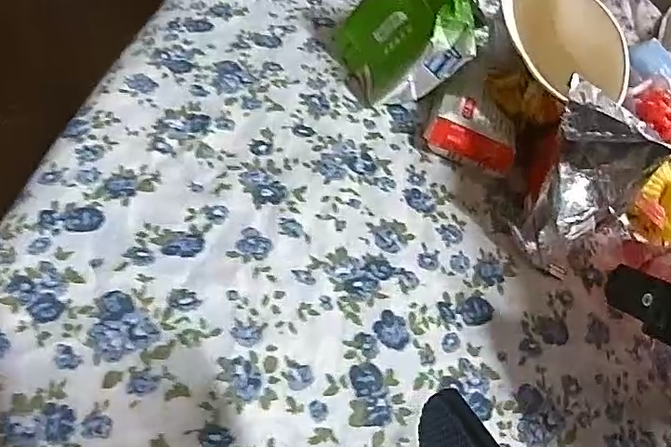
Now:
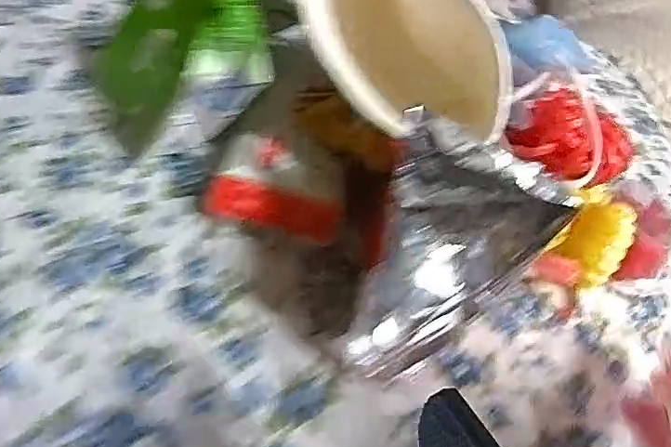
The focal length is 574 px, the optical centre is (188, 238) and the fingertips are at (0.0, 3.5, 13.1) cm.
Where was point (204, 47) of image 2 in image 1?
[438, 25]
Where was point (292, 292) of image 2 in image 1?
[480, 204]
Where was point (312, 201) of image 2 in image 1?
[496, 144]
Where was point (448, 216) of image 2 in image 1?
[588, 154]
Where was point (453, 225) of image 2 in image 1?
[590, 162]
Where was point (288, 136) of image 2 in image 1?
[479, 99]
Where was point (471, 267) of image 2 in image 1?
[602, 189]
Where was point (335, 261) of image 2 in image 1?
[507, 191]
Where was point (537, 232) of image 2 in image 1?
[644, 168]
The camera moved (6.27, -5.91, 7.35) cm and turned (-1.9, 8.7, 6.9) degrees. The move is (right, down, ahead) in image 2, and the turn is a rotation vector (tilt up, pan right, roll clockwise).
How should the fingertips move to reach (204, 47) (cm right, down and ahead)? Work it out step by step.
In image 1: (438, 25)
Lens distortion: too large to triangulate
Depth: about 17.8 cm
Right of the camera: about 0.5 cm
Down from the camera: about -6.1 cm
From the fingertips = (right, down, depth) - fingertips = (0.5, -6.1, 17.8) - (0.0, 3.5, 13.1) = (0.5, -9.6, 4.7) cm
Between the fingers? no
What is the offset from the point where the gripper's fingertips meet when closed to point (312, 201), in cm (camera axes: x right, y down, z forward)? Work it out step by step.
In image 1: (496, 144)
Lens distortion: too large to triangulate
Depth: about 19.9 cm
Right of the camera = (x - centre x) * depth / focal length = (312 - 188) * 19.9 / 574 = 4.3 cm
Down from the camera = (y - centre y) * depth / focal length = (201 - 238) * 19.9 / 574 = -1.3 cm
From the fingertips = (right, down, depth) - fingertips = (4.3, -1.3, 19.9) - (0.0, 3.5, 13.1) = (4.3, -4.8, 6.8) cm
Between the fingers? no
